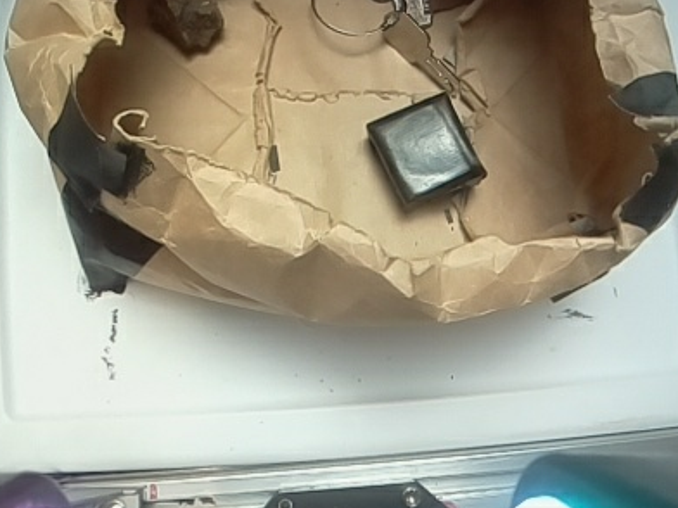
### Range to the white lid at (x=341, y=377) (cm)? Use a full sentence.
The distance between the lens and the white lid at (x=341, y=377) is 28.5 cm.

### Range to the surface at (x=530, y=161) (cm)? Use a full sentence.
The distance between the lens and the surface at (x=530, y=161) is 31.0 cm.

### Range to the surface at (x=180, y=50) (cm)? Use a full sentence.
The distance between the lens and the surface at (x=180, y=50) is 30.8 cm.

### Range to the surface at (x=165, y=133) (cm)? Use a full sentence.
The distance between the lens and the surface at (x=165, y=133) is 29.9 cm.

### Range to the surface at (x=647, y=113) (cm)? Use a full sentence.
The distance between the lens and the surface at (x=647, y=113) is 19.3 cm.

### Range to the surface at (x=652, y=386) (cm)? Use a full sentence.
The distance between the lens and the surface at (x=652, y=386) is 29.5 cm.

